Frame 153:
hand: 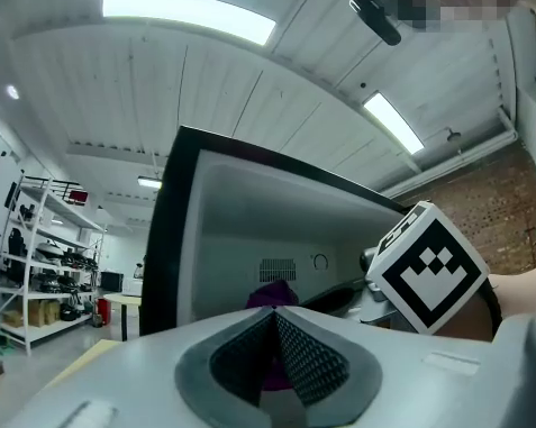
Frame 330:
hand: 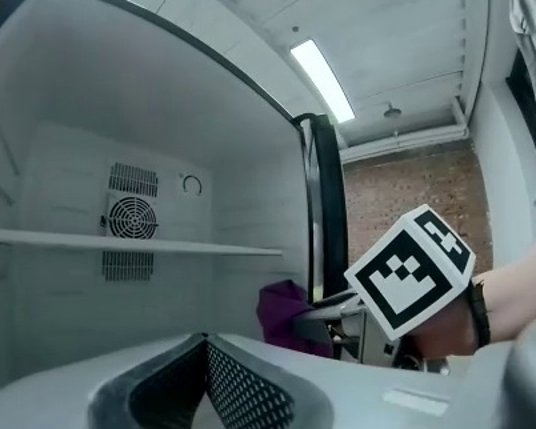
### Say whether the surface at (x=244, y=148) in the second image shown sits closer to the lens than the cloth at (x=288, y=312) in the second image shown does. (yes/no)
No.

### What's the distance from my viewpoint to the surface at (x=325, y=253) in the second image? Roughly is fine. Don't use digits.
Twelve inches.

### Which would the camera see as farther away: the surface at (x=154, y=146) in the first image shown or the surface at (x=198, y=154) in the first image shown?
The surface at (x=154, y=146) in the first image shown.

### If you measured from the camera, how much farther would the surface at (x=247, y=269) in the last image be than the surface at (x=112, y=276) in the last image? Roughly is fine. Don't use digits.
Five inches.

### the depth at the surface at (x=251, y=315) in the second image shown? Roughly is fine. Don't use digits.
Thirteen inches.

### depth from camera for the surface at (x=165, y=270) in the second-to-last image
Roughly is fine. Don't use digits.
Three inches.

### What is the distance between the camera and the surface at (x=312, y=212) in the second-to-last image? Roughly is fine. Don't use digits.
Nine inches.

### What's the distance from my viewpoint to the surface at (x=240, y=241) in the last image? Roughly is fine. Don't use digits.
Fourteen inches.

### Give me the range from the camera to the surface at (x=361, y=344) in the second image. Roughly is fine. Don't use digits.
Six inches.

